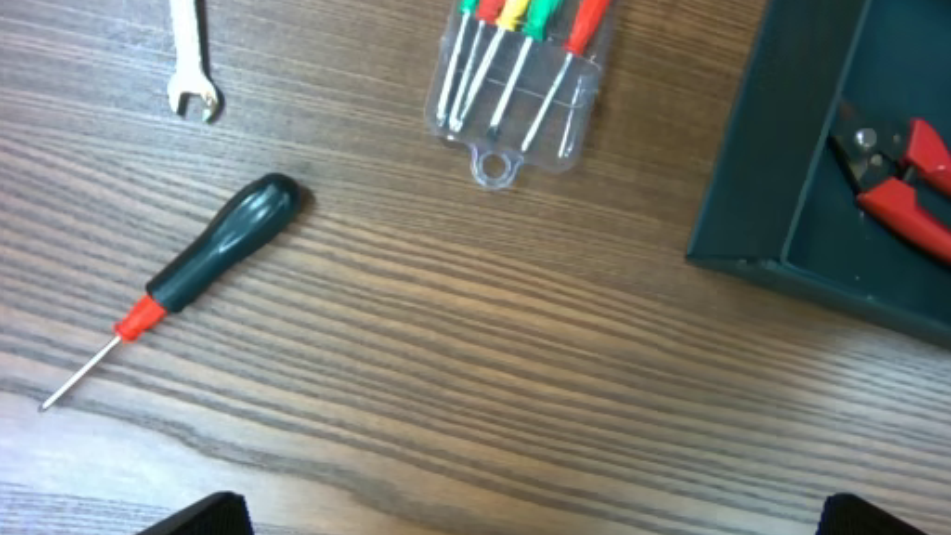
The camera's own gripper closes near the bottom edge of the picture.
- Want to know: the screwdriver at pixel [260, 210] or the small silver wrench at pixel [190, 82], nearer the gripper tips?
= screwdriver
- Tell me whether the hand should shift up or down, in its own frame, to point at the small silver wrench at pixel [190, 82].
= up
